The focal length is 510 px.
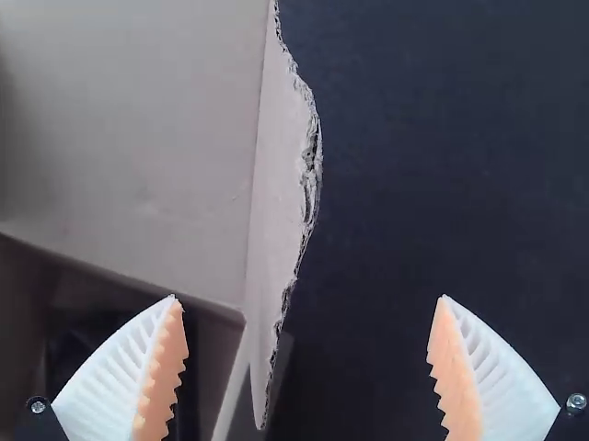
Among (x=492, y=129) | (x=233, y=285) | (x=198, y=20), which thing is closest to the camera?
(x=198, y=20)

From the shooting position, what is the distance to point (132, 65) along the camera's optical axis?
0.603 feet

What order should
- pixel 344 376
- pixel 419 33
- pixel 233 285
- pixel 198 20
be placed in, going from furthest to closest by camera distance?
pixel 419 33 > pixel 344 376 > pixel 233 285 > pixel 198 20

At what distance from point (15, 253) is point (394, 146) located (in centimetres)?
24.4

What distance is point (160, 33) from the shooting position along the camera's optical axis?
0.580ft

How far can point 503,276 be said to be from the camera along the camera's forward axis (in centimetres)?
27.7

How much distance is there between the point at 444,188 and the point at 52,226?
22.3 centimetres

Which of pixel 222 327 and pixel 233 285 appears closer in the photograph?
pixel 233 285

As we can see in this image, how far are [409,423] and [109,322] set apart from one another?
7.31 inches

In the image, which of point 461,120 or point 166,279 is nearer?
point 166,279

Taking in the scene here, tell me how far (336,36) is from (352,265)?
171 mm

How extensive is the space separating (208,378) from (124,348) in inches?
6.92

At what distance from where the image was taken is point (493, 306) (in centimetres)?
27.2

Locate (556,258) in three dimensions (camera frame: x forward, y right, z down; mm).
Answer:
(275, 156, 17)

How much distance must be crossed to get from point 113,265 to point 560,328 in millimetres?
247

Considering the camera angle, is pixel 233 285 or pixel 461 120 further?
pixel 461 120

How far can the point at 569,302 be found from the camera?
0.870 feet

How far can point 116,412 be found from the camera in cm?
9.3

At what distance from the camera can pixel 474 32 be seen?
0.334m

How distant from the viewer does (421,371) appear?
0.267m

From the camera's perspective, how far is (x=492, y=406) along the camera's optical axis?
95 mm

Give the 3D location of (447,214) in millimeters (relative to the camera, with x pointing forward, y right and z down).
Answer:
(293, 87, -10)

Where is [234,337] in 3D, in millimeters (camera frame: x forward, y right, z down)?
(285, -39, 61)
